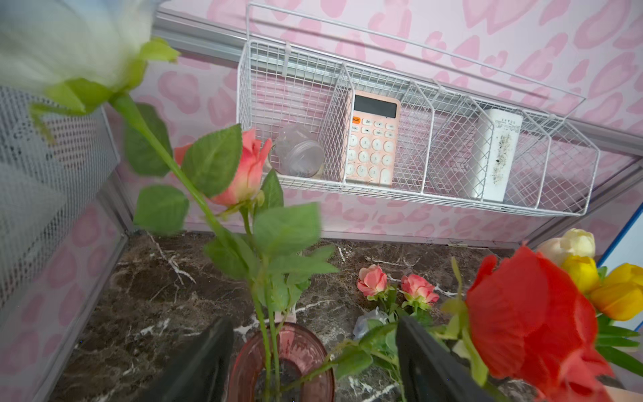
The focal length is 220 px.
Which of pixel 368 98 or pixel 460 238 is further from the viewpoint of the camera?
pixel 460 238

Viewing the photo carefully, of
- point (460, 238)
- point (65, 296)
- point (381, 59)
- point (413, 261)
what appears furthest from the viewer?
point (460, 238)

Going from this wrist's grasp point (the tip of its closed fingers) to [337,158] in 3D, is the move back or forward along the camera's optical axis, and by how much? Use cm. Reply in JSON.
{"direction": "forward", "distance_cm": 22.6}

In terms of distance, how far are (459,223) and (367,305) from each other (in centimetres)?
37.9

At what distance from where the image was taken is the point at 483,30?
0.336 m

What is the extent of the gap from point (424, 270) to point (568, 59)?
474 millimetres

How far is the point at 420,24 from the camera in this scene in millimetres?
319

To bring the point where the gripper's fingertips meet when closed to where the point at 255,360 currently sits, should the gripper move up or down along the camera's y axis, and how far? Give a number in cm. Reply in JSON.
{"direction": "down", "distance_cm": 10.3}

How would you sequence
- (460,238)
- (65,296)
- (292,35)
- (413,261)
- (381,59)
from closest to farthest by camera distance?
(292,35) → (381,59) → (65,296) → (413,261) → (460,238)

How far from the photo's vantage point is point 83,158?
10.67 inches

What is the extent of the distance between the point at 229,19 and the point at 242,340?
470 mm

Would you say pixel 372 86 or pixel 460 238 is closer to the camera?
pixel 372 86

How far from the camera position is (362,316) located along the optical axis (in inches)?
18.53

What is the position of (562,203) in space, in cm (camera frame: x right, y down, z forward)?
(72.2, 1.0, 65.3)

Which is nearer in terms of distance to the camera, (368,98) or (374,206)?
(368,98)

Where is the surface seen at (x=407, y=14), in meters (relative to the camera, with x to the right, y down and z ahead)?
(0.128, -0.239, 0.309)

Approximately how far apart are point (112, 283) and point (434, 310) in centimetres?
67.9

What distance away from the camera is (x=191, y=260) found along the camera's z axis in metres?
0.482

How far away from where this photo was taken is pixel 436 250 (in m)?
0.659

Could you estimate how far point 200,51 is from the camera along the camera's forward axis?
0.926 ft

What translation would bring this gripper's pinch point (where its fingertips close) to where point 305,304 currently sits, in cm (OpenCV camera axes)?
(-1.8, 15.4, 37.9)

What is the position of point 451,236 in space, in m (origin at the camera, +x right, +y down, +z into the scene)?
(0.430, 0.105, 0.701)

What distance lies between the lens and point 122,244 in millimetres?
472

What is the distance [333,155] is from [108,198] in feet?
1.464

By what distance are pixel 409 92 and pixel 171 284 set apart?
0.530 m

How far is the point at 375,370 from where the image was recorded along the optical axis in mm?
422

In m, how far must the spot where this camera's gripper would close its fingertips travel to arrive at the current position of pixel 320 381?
0.161
